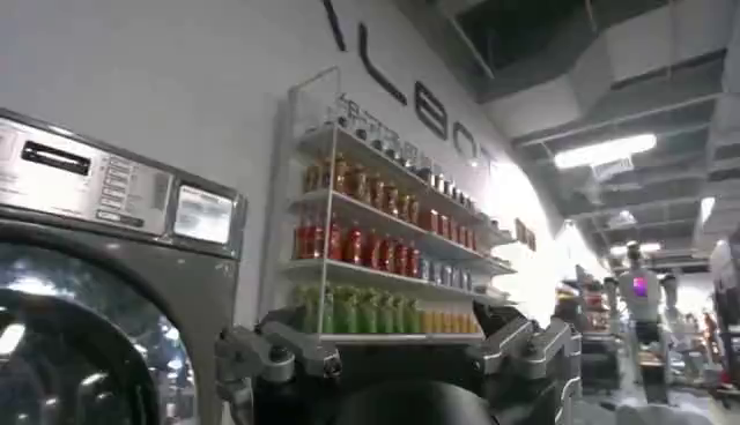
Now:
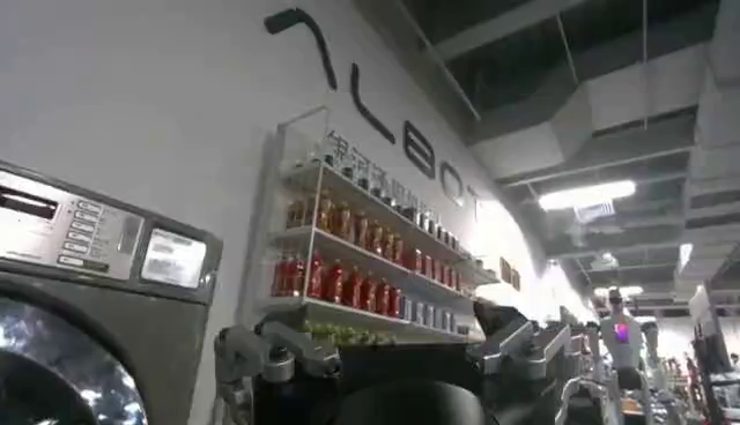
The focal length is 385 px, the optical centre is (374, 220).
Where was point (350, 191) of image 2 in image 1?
[365, 152]
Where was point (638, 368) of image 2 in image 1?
[656, 323]
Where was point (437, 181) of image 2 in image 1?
[450, 142]
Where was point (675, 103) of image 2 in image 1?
[702, 48]
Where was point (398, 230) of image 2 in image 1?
[413, 192]
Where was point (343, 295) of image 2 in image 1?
[363, 256]
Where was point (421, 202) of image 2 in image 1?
[435, 164]
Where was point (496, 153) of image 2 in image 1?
[510, 111]
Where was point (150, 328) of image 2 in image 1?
[187, 281]
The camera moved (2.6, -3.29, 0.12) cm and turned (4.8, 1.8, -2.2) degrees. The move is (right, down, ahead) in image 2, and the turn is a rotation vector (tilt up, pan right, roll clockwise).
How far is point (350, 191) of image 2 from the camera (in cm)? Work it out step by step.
Same point in image 1: (365, 152)
Lens distortion: small
Without the rotation = (365, 152) rotated by (-4.8, -1.8, 2.2) degrees = (355, 184)
Disparity in y = 184 - 191 = -7 px, too small to triangulate
Estimated depth ≈ 203.3 cm
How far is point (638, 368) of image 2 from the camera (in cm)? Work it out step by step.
Same point in image 1: (656, 323)
Lens distortion: small
Without the rotation = (656, 323) rotated by (-4.8, -1.8, 2.2) degrees = (640, 366)
Disparity in x = 640 - 638 = 2 px, too small to triangulate
Estimated depth ≈ 288.5 cm
